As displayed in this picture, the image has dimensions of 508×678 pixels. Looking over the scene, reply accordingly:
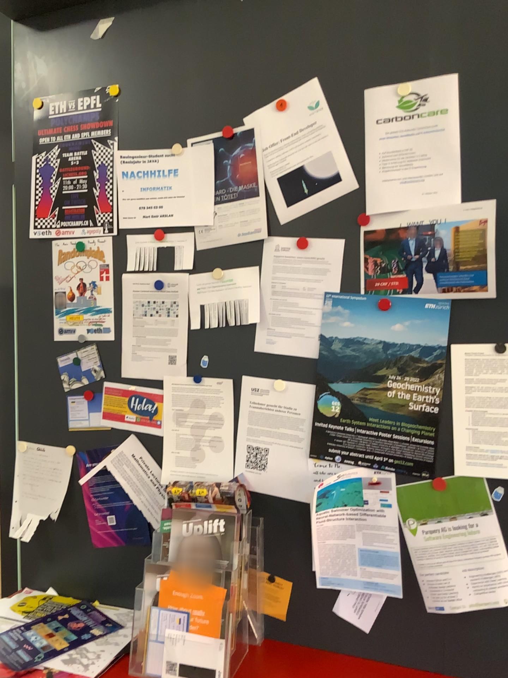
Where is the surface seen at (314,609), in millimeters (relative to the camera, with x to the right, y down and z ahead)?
(154, 691, 1406)

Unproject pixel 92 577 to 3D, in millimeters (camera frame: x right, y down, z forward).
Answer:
(-469, 719, 1651)

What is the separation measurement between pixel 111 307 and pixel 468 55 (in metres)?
1.10

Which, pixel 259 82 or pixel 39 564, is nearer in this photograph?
pixel 259 82

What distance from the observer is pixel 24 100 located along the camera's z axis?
209 centimetres

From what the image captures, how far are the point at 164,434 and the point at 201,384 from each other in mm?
184

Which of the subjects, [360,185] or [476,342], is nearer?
[476,342]

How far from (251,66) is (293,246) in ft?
1.58

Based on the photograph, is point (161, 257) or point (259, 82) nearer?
point (259, 82)

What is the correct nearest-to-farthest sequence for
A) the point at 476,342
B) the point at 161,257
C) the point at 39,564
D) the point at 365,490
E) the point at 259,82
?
the point at 476,342
the point at 365,490
the point at 259,82
the point at 161,257
the point at 39,564

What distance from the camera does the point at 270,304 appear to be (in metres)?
1.43

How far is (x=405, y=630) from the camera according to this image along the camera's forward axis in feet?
4.36

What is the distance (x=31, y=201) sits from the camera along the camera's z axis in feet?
5.82

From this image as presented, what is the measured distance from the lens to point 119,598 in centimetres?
162

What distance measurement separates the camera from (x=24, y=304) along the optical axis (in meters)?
2.24

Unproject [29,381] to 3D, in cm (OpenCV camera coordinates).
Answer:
(-89, 20, 224)

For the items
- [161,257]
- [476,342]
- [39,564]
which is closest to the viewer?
[476,342]

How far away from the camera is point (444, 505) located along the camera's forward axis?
1290 mm

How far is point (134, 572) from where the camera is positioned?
1597 millimetres

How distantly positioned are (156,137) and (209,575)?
1145mm

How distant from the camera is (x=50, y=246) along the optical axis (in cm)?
169

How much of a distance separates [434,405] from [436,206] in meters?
0.45

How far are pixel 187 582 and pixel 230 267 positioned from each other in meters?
0.78
